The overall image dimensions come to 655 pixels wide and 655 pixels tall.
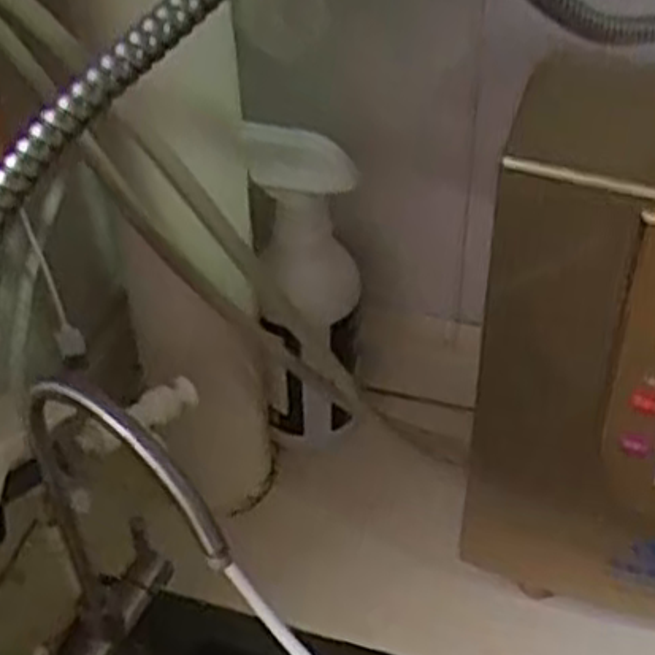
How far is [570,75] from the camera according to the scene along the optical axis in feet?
1.425

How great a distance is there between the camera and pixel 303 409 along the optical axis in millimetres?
688

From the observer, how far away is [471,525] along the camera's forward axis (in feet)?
2.146

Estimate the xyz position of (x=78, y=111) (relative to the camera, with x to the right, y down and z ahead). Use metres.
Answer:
(-0.061, -0.052, 0.259)

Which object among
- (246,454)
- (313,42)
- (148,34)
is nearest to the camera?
(148,34)

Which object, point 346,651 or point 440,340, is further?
point 440,340

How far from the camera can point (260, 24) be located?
501 mm

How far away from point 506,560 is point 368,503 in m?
0.094

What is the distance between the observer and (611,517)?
635 mm

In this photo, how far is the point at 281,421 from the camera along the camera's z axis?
2.315 ft

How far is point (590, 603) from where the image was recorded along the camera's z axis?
620 millimetres

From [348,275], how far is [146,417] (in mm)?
175

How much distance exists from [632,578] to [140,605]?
28.2 cm

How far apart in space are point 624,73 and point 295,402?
1.058ft

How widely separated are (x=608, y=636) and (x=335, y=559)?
6.67 inches

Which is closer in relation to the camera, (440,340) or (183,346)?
(183,346)

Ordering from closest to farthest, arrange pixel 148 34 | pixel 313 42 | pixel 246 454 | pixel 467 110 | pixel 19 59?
1. pixel 148 34
2. pixel 19 59
3. pixel 313 42
4. pixel 467 110
5. pixel 246 454

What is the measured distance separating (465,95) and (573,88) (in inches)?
5.21

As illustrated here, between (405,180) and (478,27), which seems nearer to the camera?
(478,27)

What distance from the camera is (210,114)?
51.1 centimetres

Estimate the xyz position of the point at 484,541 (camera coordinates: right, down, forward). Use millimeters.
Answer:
(98, 134, 650)

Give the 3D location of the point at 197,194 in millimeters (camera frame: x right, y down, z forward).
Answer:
(-57, -58, 463)

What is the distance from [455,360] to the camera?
2.444 feet
